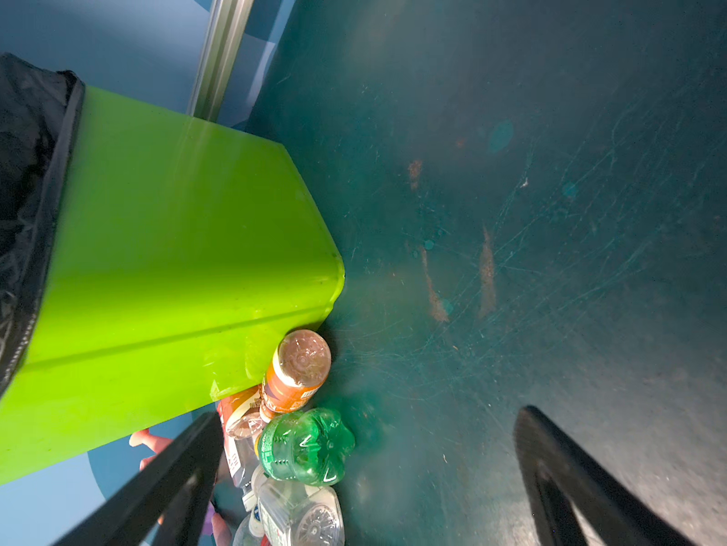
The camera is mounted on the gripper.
L/R of the green bottle located at (306, 442) w.r.t. gripper - Left.
the green bottle located at (306, 442) depth - 284 millimeters.
the green bottle located at (306, 442) vertical misalignment, end effector frame - Down by 189 millimeters.
